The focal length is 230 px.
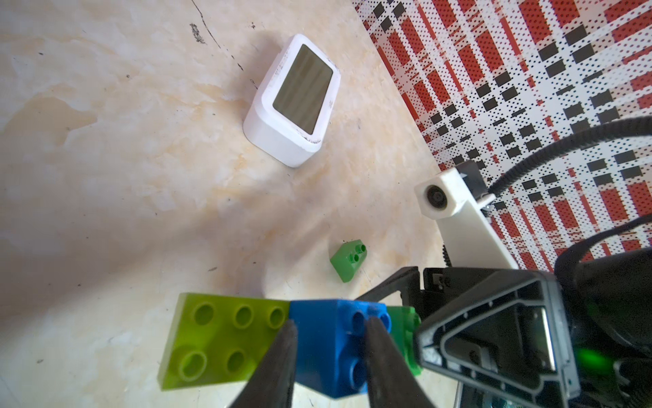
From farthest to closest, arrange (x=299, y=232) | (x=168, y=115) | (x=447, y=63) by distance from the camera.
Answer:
1. (x=447, y=63)
2. (x=299, y=232)
3. (x=168, y=115)

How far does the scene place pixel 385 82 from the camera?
0.473 m

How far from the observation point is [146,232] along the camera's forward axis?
6.56 inches

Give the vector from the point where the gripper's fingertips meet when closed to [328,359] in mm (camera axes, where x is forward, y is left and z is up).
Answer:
(-9, 0, -5)

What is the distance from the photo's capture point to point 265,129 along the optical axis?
21.8 cm

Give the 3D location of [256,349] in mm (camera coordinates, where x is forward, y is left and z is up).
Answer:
(101, 32, -61)

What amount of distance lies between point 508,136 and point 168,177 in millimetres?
588

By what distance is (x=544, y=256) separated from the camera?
54.8 cm

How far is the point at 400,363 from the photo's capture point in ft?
0.228

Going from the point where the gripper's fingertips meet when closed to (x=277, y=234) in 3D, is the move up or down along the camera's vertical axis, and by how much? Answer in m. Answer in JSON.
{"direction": "up", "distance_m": 0.020}

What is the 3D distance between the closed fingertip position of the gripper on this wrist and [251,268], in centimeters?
13.1

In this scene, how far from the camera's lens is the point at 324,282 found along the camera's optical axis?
251mm

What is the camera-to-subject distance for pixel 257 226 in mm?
220

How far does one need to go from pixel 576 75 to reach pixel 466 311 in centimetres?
49.9

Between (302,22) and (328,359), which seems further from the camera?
(302,22)

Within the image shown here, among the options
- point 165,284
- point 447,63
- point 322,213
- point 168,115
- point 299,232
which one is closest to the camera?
point 165,284

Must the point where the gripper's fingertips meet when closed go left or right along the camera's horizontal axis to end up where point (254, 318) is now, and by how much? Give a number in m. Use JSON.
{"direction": "left", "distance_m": 0.034}

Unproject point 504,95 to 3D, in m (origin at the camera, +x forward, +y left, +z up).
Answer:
(0.447, -0.343, 0.194)

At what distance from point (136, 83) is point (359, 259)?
253mm

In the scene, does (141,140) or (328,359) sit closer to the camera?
(328,359)

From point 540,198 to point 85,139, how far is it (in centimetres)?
71.4

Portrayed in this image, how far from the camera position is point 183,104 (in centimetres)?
20.8

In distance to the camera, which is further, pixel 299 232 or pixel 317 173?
pixel 317 173

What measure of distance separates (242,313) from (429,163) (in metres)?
0.494

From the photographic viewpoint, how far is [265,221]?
0.226 meters

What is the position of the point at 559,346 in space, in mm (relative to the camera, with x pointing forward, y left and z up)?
(114, -115, -68)

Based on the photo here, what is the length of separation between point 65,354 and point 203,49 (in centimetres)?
25.2
